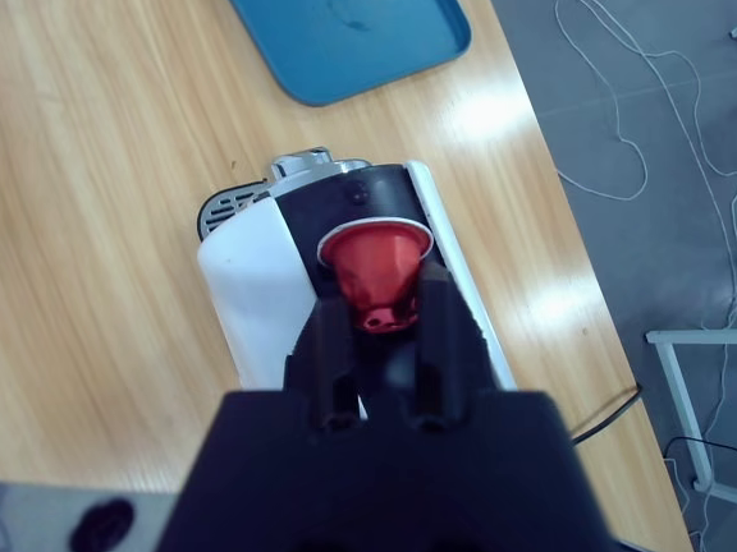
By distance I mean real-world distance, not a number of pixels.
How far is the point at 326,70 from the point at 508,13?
5.388 feet

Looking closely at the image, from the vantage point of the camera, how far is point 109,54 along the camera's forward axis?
316mm

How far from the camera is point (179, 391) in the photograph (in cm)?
29.0

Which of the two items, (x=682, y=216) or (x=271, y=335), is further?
(x=682, y=216)

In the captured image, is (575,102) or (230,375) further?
(575,102)

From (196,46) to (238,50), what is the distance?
0.113 ft

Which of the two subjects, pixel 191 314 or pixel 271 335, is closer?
pixel 271 335

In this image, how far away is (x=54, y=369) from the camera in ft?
0.874

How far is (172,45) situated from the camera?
1.099 feet

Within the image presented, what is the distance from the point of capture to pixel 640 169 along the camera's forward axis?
1.761 m

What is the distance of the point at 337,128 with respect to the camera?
1.231 feet

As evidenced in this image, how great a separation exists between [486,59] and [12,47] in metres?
0.447

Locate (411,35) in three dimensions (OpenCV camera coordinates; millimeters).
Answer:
(46, -256, 421)

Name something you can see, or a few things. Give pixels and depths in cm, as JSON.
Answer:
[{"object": "red capsule", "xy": [374, 270], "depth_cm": 10.7}]

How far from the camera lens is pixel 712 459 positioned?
163.1cm

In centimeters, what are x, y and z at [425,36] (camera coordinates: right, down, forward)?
(6.2, -25.9, 42.8)

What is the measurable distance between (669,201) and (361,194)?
225.5cm

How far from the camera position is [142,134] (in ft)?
1.033
